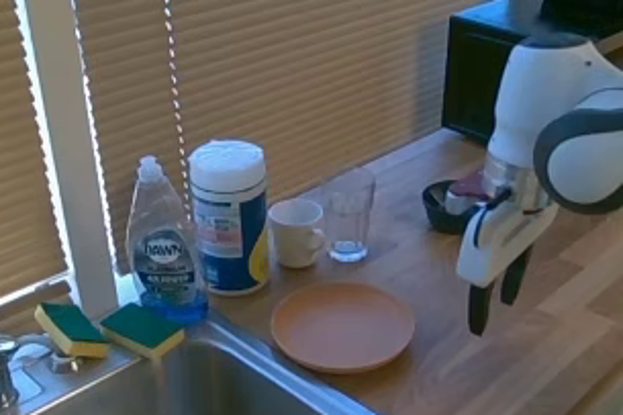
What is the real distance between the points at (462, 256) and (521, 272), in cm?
16.4
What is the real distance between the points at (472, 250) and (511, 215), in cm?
5.8
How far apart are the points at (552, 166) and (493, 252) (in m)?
0.152
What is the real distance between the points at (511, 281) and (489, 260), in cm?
16.3
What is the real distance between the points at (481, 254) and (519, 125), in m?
0.140
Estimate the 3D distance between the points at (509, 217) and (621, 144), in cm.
18.3
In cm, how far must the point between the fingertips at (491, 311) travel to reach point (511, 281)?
4.9
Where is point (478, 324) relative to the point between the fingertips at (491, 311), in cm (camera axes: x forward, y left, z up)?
-4.2, 2.5, -1.1
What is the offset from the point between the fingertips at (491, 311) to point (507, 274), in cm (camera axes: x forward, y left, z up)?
1.3, -2.4, 4.5
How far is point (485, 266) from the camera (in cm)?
88.0
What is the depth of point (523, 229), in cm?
93.8
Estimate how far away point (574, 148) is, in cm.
73.9
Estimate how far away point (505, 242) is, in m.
0.903
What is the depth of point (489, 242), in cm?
86.7
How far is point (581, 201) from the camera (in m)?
0.756
